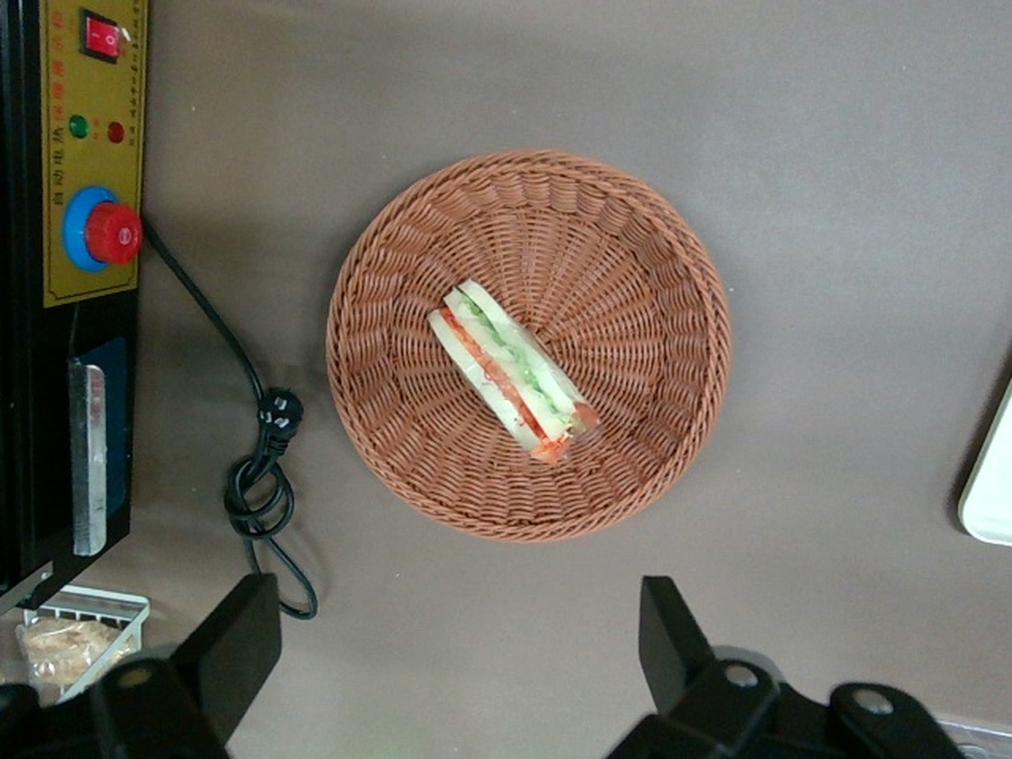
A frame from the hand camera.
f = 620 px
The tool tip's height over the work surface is 13.6 inches.
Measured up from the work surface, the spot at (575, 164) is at 2.1 inches.
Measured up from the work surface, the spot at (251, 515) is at 0.9 inches.
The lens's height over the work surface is 19.2 inches.
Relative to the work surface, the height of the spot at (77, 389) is 4.0 inches.
